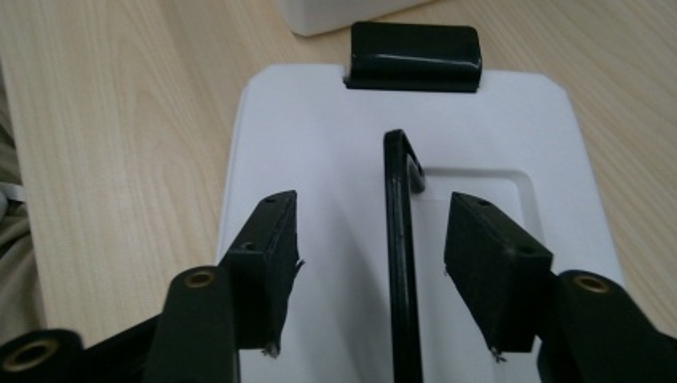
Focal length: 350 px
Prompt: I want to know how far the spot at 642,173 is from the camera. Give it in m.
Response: 0.202 meters

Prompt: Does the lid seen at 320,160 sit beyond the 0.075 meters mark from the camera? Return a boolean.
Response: True

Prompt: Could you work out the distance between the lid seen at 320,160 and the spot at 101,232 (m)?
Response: 0.117 meters

